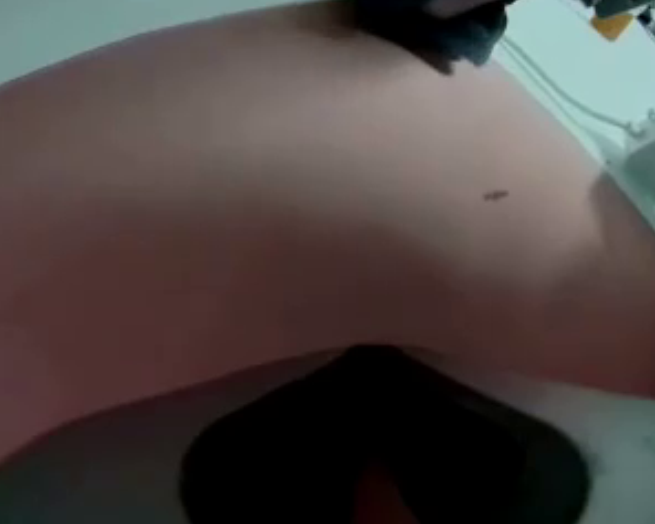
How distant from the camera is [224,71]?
0.14m

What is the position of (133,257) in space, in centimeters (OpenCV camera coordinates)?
(-6.3, 0.0, 10.4)

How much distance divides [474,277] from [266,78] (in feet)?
0.44

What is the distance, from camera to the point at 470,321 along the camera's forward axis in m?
0.13

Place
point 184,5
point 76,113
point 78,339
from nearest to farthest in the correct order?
point 78,339
point 76,113
point 184,5

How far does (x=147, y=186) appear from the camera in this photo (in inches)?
4.46

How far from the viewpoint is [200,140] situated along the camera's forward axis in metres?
0.12

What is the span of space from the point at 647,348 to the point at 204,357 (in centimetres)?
22.7

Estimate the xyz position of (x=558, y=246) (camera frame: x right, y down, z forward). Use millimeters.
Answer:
(123, -4, 155)

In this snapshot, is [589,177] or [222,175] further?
[589,177]

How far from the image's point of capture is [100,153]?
0.11 metres

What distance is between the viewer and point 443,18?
0.16 meters

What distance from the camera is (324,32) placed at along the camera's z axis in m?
0.17

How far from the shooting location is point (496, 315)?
13.2 cm

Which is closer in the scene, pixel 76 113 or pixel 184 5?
pixel 76 113

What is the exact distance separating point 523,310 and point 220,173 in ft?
0.46

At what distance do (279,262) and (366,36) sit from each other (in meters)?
0.16

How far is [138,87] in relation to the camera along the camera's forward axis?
0.12m

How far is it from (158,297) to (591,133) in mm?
314

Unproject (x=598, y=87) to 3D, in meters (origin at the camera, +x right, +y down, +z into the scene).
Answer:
(0.298, -0.180, 0.261)

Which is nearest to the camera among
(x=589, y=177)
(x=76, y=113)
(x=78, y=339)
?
(x=78, y=339)

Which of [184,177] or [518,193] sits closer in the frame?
[184,177]

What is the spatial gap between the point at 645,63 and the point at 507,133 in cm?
65.1
